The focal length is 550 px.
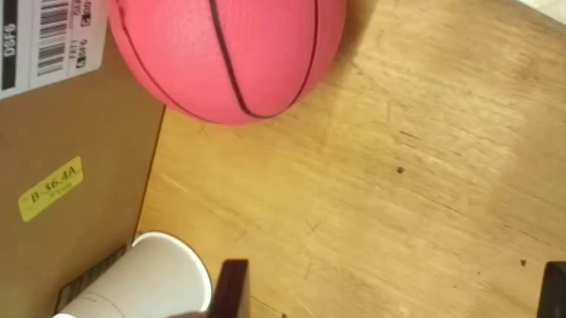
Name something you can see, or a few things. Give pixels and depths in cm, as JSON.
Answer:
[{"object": "ball", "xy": [229, 23], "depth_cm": 25.6}]

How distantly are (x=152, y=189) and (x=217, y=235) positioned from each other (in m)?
0.07

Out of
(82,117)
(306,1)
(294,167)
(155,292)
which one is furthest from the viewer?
(155,292)

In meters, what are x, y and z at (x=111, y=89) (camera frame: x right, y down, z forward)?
(-0.107, -0.043, 0.348)

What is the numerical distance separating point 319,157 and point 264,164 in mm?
46

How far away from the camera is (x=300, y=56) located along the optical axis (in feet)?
0.90

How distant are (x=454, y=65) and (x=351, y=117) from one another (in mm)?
72

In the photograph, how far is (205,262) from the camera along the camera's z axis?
1.525ft

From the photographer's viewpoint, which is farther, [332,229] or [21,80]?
[332,229]

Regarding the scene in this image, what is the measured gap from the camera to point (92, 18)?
0.983ft

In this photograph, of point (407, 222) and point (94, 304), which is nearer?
point (407, 222)

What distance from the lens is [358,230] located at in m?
0.38

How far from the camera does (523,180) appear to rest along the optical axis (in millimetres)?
308

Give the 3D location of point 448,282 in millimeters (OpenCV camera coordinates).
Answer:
(110, 82, 354)

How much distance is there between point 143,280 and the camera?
1.427 ft

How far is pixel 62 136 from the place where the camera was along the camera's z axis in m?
0.33

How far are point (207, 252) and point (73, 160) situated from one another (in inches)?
5.99

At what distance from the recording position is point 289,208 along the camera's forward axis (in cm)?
39.9
